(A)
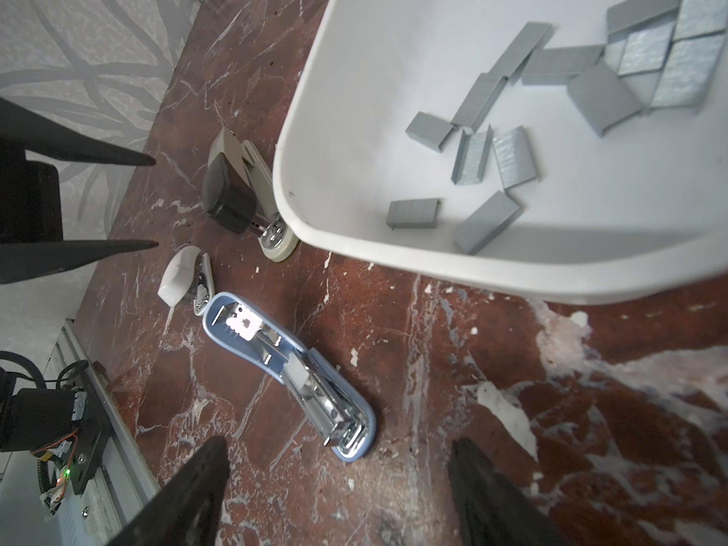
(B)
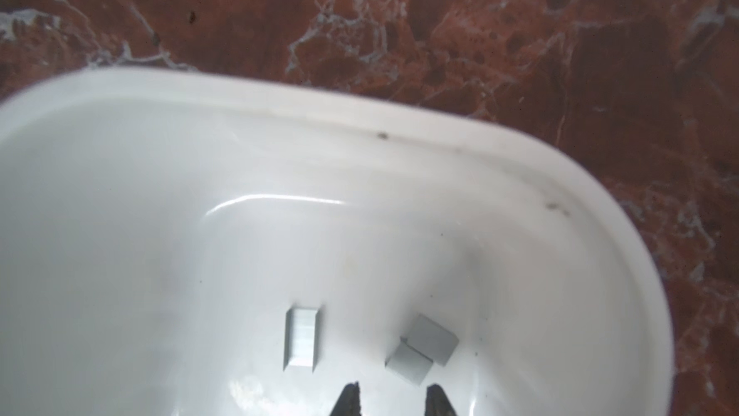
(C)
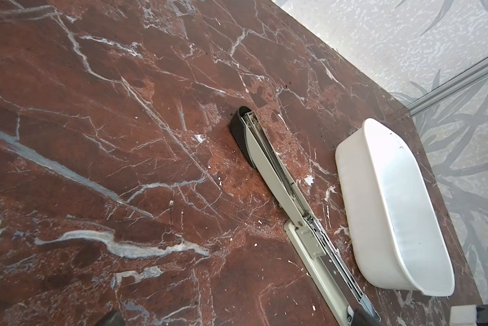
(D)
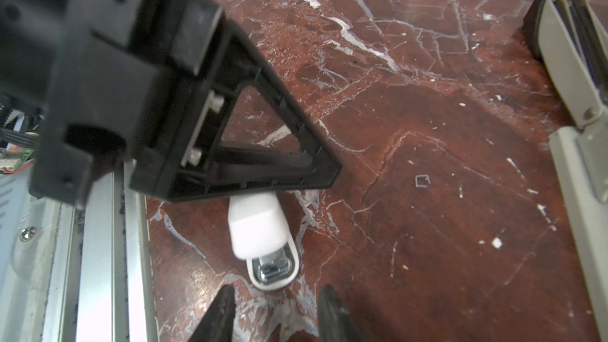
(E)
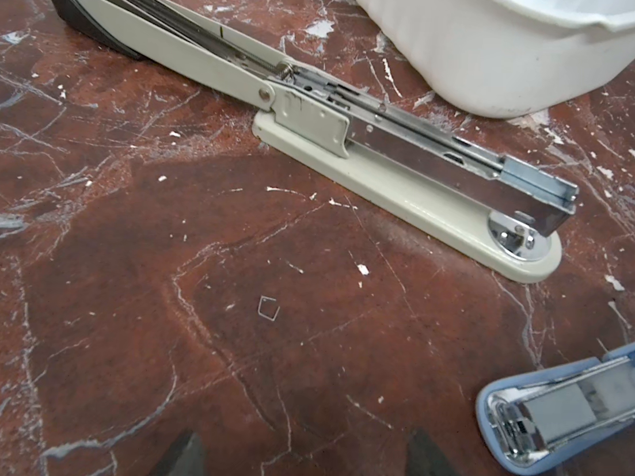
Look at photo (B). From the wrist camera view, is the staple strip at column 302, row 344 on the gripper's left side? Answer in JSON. {"answer": true}
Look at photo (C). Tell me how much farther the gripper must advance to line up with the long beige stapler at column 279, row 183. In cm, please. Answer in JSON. {"answer_cm": 17.9}
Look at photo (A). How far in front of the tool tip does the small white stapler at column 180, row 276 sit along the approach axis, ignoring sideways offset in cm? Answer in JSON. {"answer_cm": 17.1}
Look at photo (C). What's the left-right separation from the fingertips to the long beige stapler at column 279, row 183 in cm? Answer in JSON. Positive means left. {"left_cm": -5.2}
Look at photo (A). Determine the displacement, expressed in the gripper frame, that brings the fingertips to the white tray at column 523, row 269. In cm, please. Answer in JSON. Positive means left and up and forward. {"left_cm": -4.3, "up_cm": 5.8, "forward_cm": -0.1}
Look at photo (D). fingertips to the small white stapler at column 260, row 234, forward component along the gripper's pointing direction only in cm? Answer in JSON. {"answer_cm": 2.4}
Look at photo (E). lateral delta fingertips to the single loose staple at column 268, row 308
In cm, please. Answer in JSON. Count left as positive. {"left_cm": 1.1}
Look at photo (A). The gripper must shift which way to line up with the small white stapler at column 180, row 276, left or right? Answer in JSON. {"answer": "left"}
